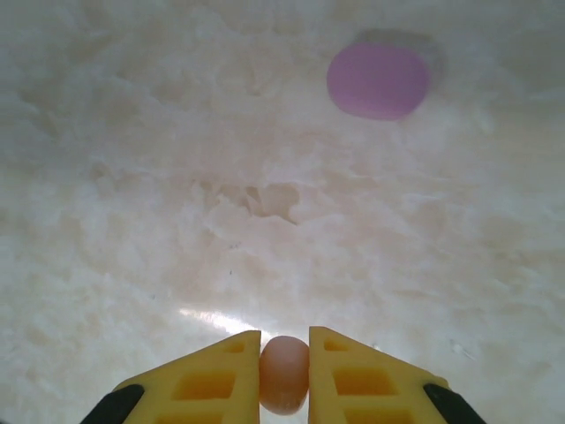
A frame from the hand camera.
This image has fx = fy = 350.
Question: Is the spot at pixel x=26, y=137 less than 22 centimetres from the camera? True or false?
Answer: false

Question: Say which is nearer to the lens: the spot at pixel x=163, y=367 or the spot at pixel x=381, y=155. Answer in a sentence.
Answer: That's the spot at pixel x=163, y=367.

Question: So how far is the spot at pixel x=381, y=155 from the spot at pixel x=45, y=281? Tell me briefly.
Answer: Around 30.2 centimetres.

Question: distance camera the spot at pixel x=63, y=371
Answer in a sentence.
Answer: That's 31.0 centimetres.

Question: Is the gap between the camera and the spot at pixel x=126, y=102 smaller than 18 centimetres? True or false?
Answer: false

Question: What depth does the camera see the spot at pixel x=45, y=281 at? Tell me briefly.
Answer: About 30.4 centimetres from the camera.

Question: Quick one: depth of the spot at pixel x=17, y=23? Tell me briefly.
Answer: Roughly 28.5 centimetres from the viewpoint.

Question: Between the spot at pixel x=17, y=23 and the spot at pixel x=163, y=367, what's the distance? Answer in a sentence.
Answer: It comes to 34.7 centimetres.

